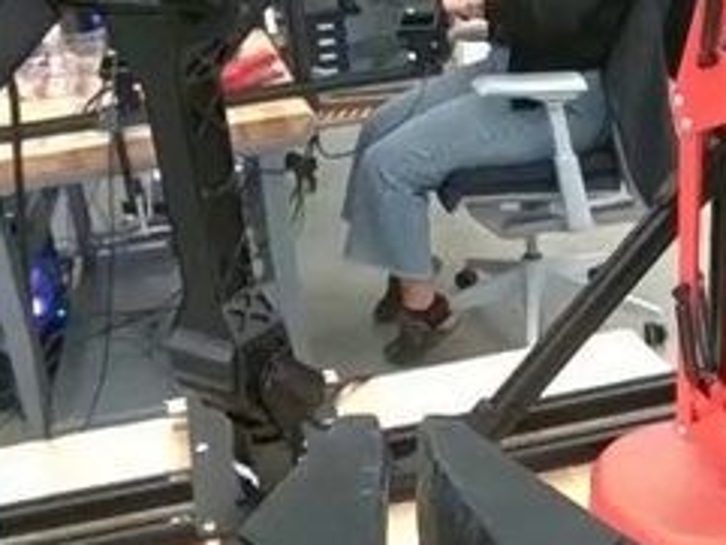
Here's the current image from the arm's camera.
* **pixel <366, 335> distance from viewpoint:** 272 cm
* **range pixel <688, 444> to pixel <676, 516>:** 8 cm
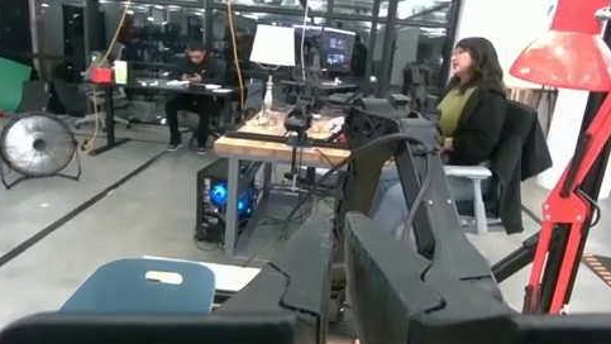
* **pixel <609, 325> distance from viewpoint:** 4 cm
* **range pixel <100, 195> to pixel <433, 227>:** 343 cm
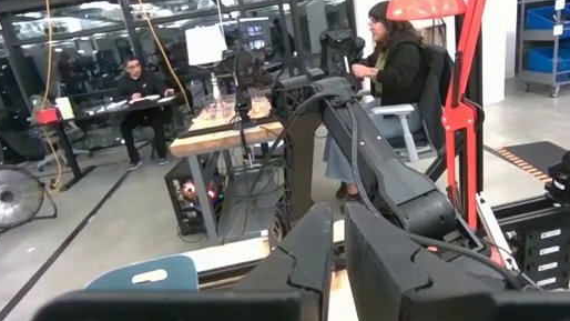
* **pixel <372, 150> distance from viewpoint:** 40 cm
* **range pixel <224, 71> to pixel <292, 119>:** 200 cm
